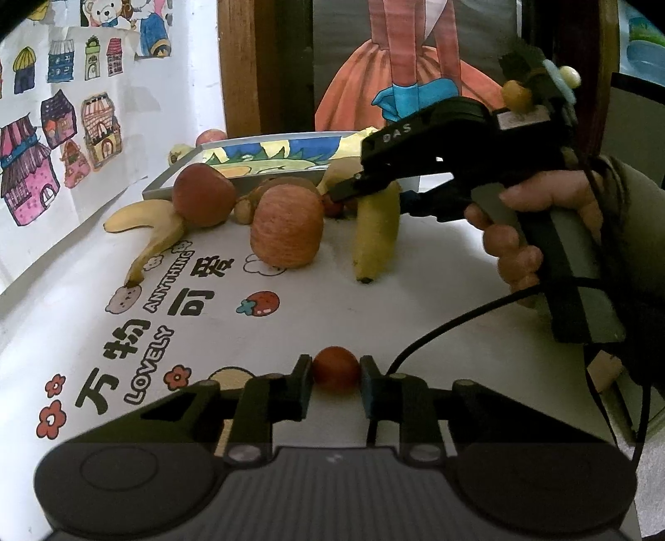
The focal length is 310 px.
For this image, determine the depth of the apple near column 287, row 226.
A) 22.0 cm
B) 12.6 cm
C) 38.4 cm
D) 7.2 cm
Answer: A
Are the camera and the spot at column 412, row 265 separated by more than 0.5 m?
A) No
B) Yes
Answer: A
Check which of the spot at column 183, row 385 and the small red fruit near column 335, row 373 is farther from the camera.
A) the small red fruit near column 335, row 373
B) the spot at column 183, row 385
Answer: B
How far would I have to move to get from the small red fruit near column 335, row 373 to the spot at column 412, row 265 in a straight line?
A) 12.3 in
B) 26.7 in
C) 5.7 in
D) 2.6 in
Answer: C
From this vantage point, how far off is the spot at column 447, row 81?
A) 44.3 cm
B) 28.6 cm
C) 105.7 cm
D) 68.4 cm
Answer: D
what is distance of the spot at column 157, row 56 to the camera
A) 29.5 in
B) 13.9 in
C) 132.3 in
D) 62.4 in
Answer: B
